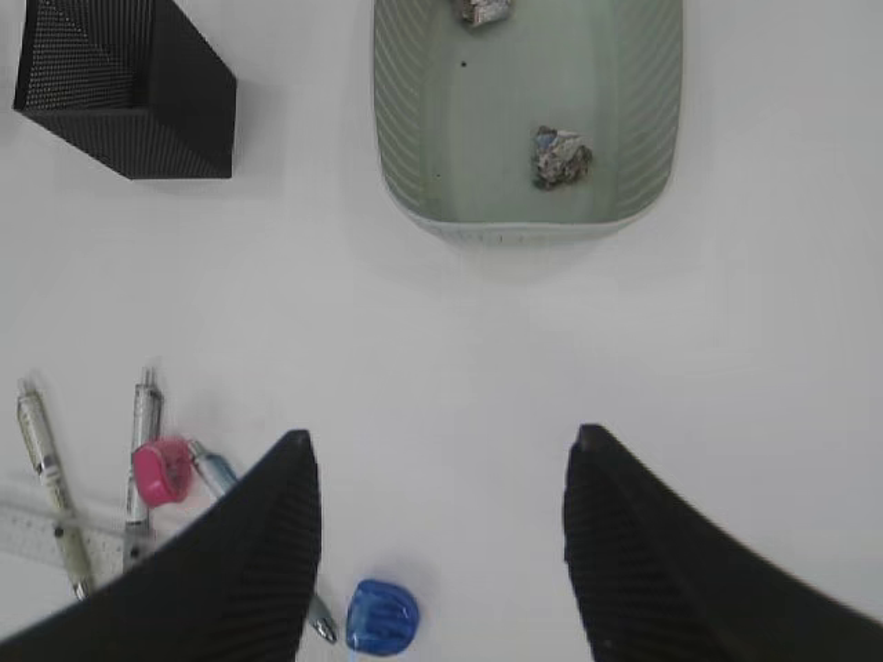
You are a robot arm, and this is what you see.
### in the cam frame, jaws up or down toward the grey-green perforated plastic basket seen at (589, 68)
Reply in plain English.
Up, in its own frame.

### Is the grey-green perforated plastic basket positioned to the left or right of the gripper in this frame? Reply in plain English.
Confirmed: right.

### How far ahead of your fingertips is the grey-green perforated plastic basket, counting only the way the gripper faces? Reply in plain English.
The grey-green perforated plastic basket: 354 millimetres.

